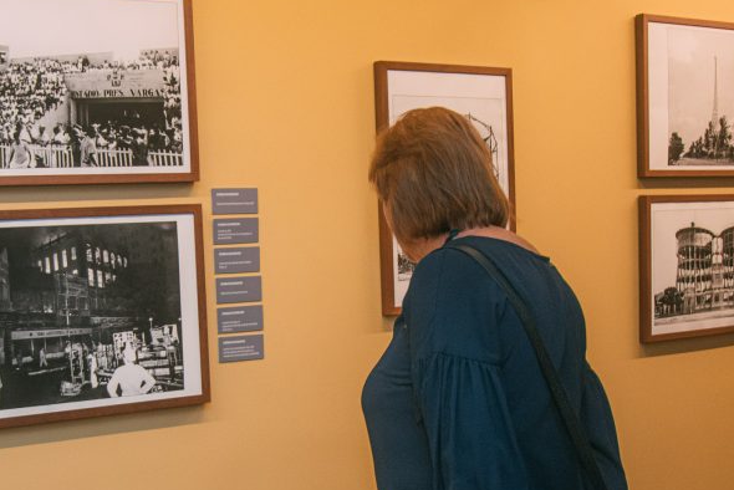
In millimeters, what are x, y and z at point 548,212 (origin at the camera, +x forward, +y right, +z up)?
(2931, 573, 102)

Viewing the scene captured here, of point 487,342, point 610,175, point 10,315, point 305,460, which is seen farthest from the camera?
point 610,175

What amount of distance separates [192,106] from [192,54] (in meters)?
0.13

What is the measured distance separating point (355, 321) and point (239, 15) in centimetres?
90

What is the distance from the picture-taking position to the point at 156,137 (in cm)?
221

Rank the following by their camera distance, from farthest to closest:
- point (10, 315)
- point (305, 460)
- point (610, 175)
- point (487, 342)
point (610, 175) > point (305, 460) > point (10, 315) > point (487, 342)

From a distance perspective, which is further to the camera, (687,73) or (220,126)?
(687,73)

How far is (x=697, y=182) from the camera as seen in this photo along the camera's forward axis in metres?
3.26

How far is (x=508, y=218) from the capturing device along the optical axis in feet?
5.56

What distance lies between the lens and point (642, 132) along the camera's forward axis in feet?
10.2

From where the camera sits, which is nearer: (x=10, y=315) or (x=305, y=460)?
(x=10, y=315)

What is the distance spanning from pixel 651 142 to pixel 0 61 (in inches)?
82.7

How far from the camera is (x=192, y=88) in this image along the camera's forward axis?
2.25 m

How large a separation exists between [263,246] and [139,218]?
0.36 meters

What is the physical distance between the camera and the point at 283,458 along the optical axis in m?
2.41

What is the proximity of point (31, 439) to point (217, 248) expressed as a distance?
26.4 inches

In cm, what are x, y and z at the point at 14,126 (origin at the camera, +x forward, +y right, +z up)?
(203, -82, 28)

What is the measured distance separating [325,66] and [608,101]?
1071 mm

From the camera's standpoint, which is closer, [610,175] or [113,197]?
[113,197]

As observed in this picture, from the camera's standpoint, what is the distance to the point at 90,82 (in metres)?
2.13

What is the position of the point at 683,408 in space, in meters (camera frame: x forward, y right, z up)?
(3.23, 1.10, -0.58)

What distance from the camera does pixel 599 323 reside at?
3.03m

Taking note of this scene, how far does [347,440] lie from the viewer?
8.28ft
